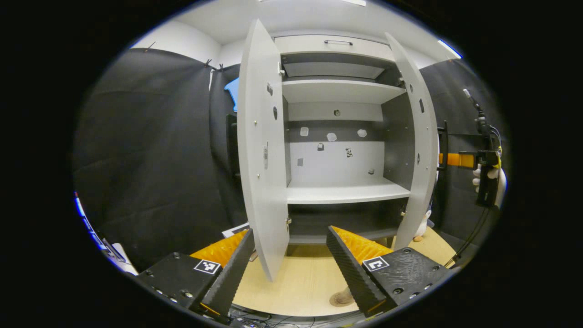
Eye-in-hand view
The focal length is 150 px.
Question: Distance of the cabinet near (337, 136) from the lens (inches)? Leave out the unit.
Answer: 25.7

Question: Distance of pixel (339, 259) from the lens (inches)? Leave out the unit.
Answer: 3.9

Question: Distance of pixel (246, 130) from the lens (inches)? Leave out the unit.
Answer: 7.3

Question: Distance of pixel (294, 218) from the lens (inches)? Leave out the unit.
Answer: 25.8

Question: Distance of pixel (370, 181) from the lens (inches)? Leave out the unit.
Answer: 23.7

